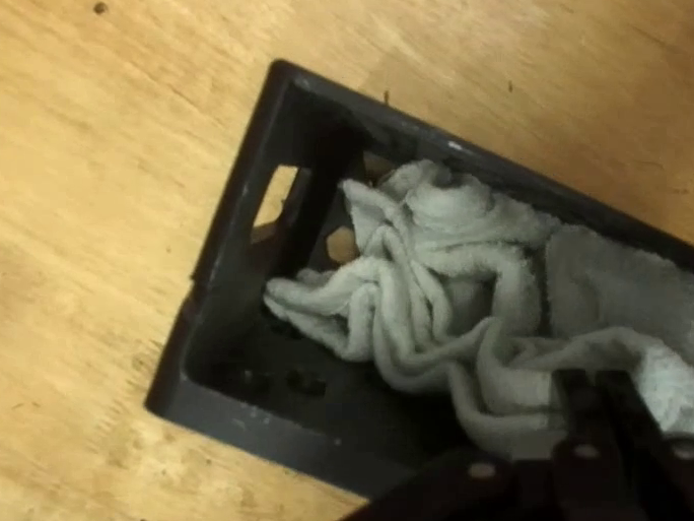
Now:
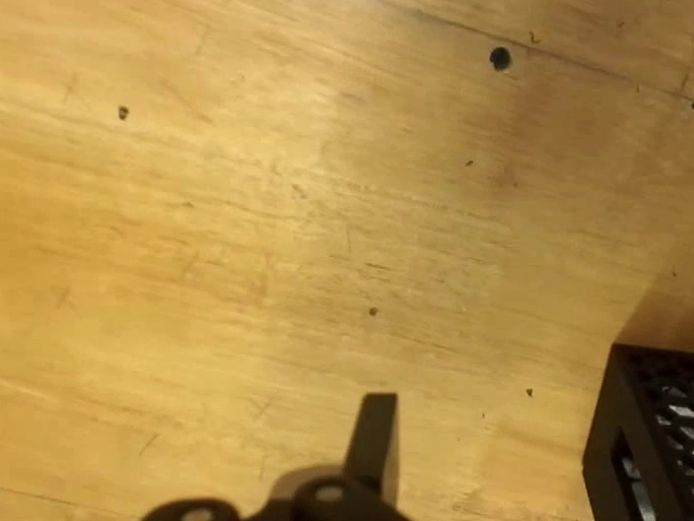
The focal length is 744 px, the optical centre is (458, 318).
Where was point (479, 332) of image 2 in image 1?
[238, 89]
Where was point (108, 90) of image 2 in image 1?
out of view
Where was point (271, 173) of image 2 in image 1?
out of view
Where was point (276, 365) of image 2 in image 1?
out of view
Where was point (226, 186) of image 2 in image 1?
out of view
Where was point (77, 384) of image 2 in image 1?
out of view
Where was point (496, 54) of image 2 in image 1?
out of view
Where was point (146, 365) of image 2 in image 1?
out of view
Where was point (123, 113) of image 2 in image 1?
out of view
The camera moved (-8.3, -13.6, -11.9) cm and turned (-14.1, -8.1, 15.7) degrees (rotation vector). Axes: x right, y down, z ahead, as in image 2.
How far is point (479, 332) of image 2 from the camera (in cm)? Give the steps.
Same point in image 1: (238, 89)
Lens distortion: small
Without the rotation = (238, 89) rotated by (14.1, 8.1, -15.7) degrees = (249, -55)
Shift in y = -55 − 332 = -387 px
Pixels from centre = -55 − 318 = -373 px
Depth = (focal length × move down − pixels from centre × move ahead) ÷ shift = (744 × (-13.6) − (-373) × (-11.9)) ÷ (-387) = (-10118.4 − 4438.7) ÷ (-387) = -14557.1 ÷ (-387) = 37.6 cm
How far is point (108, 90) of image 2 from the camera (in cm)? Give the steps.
Same point in image 1: out of view, so can't triangulate
Depth by eye ≈ 32.6 cm
